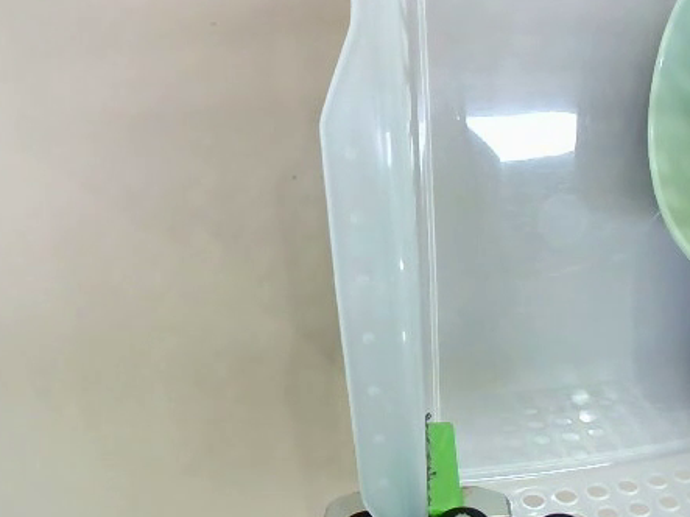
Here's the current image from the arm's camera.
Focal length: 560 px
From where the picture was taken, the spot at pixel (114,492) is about 8.8 inches away.
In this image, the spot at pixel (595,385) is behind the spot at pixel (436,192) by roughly 1.0 inches.
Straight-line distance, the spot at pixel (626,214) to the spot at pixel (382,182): 4.5 inches.
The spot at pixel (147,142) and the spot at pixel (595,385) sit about 6.9 inches from each other.
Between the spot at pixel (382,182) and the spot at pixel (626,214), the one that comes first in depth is the spot at pixel (382,182).
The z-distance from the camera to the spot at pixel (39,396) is 8.3 inches.
